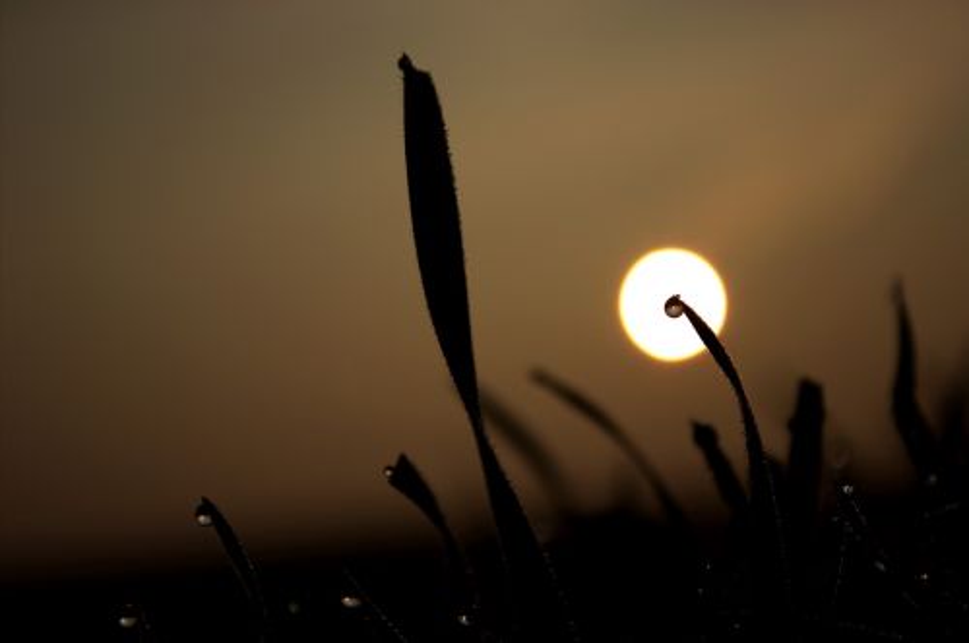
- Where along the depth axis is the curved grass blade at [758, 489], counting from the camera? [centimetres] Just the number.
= 13.5
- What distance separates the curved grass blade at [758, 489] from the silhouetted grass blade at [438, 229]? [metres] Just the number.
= 0.042
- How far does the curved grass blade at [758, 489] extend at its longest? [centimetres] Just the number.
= 3.5
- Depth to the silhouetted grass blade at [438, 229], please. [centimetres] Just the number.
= 12.2
